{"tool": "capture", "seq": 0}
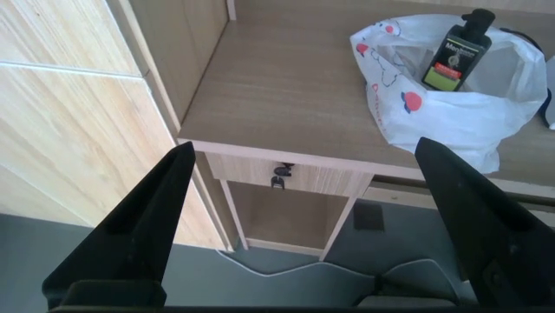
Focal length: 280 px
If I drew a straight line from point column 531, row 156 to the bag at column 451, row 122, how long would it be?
About 180 mm apart.
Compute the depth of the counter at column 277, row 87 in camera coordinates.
About 495 mm from the camera.
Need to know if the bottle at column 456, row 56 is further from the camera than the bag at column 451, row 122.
yes
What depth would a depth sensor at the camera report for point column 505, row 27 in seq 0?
Somewhere near 602 mm.
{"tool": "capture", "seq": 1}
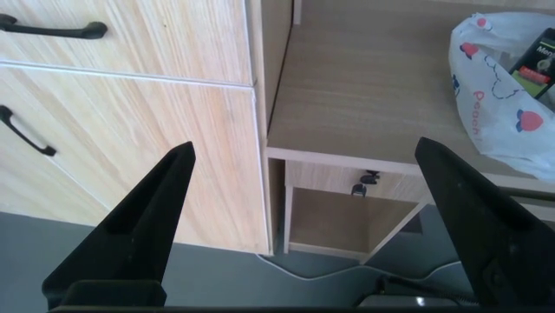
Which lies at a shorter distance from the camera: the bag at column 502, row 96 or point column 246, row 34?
The nearer one is point column 246, row 34.
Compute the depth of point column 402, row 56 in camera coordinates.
I'd say 539 mm.
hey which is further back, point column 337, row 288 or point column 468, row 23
Point column 337, row 288 is farther.
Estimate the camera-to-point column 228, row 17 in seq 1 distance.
Approximately 269 mm.
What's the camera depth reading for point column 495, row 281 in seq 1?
83 mm or so.
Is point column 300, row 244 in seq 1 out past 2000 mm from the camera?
no
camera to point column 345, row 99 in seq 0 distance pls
It's 482 mm away.
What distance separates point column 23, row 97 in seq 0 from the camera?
Depth: 414 mm.
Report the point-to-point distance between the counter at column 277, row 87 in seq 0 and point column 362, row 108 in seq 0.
roughly 145 mm
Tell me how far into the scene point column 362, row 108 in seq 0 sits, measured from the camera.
470 mm.
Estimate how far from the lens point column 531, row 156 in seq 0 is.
424 mm or so.
